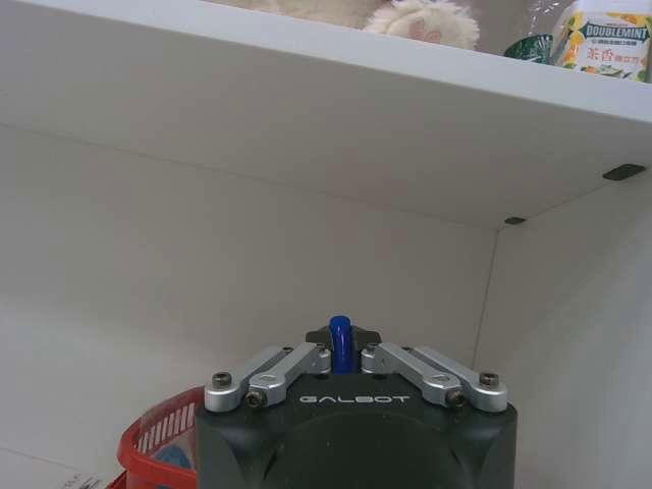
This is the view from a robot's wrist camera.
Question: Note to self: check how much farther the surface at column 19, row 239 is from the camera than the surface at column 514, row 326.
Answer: 11.2 cm

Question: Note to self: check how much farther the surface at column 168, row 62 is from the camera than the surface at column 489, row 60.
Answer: 4.1 cm

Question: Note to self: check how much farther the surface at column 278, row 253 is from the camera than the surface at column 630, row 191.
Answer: 19.8 cm

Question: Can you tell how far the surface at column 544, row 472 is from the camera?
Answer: 23.1 cm

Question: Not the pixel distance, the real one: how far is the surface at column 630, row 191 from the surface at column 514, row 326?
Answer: 13.7 cm

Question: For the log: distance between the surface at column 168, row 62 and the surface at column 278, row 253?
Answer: 22.8 cm

